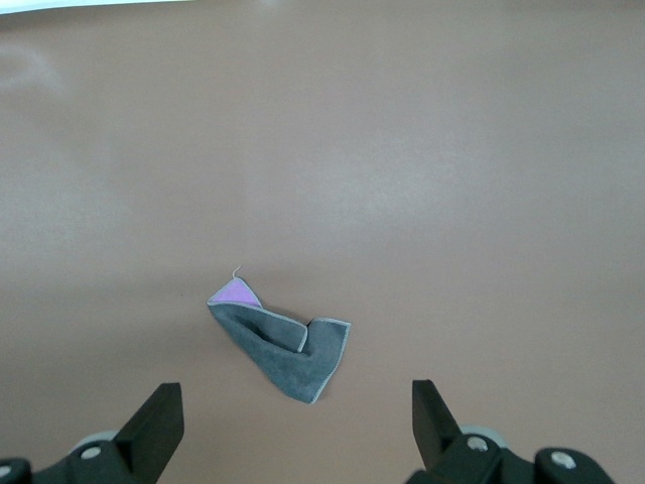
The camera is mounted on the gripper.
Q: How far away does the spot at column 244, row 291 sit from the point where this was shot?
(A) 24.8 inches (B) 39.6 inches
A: A
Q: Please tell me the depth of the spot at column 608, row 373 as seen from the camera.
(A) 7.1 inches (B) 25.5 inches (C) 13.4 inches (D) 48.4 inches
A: B
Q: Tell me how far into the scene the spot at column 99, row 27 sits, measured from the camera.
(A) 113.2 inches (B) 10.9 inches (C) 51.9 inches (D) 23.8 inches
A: D
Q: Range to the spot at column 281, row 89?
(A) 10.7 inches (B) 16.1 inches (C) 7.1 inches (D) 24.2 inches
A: D
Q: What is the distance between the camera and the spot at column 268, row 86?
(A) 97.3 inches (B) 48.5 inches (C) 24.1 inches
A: C
